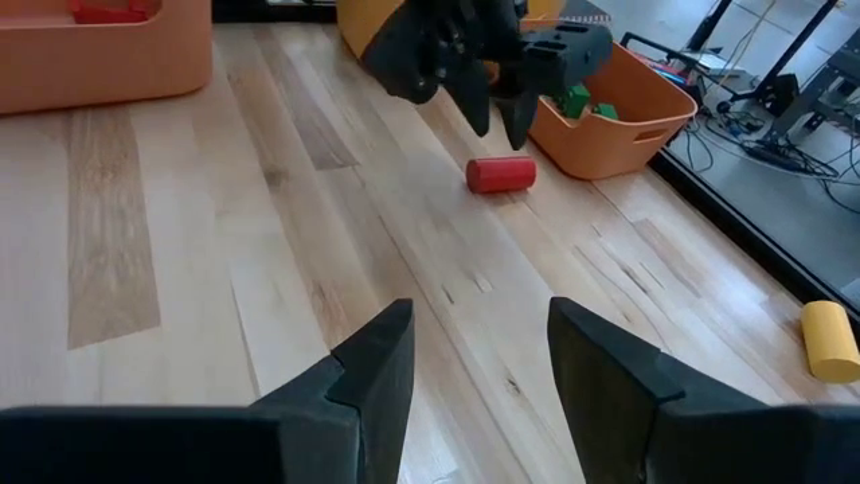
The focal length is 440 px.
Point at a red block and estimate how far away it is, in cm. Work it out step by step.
Location: (505, 174)
Edge pixels: (466, 176), (535, 173)
Apparent span = √((535 - 466)² + (176 - 173)²) = 69 px
True span ≈ 6.4 cm
Distance = focal length · true span / apparent span = 440 · 6.4 / 69 = 40.8 cm
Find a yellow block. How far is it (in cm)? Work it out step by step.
Location: (828, 336)
Edge pixels: (823, 301), (838, 382)
Apparent span = √((838 - 823)² + (382 - 301)²) = 82 px
True span ≈ 6.4 cm
Distance = focal length · true span / apparent span = 440 · 6.4 / 82 = 34.3 cm
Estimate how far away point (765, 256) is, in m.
0.412
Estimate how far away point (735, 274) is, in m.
0.398
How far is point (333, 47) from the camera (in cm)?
53.6
